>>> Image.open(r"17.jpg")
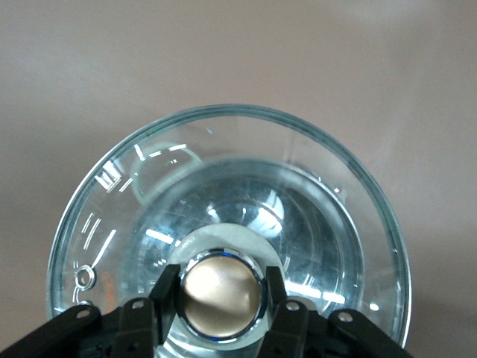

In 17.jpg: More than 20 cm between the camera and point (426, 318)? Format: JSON {"value": true}
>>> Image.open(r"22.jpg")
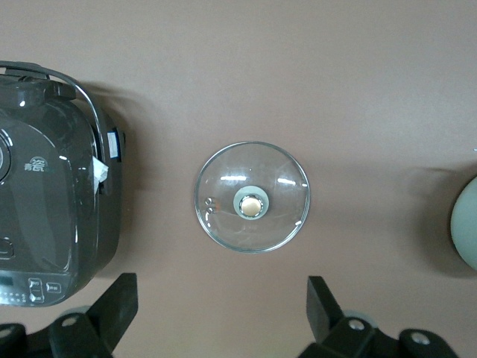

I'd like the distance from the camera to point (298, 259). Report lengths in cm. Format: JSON {"value_cm": 63}
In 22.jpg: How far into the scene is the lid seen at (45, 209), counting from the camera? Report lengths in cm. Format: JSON {"value_cm": 42}
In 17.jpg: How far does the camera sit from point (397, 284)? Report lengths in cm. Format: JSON {"value_cm": 19}
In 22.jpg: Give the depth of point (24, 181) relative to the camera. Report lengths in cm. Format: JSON {"value_cm": 42}
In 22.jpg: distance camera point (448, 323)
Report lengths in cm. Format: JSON {"value_cm": 64}
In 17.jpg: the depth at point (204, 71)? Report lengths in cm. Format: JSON {"value_cm": 39}
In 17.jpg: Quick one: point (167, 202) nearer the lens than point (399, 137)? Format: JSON {"value": true}
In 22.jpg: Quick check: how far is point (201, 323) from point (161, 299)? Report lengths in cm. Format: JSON {"value_cm": 11}
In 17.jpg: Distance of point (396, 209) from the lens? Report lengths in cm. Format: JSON {"value_cm": 42}
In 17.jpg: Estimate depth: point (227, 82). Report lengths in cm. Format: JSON {"value_cm": 39}
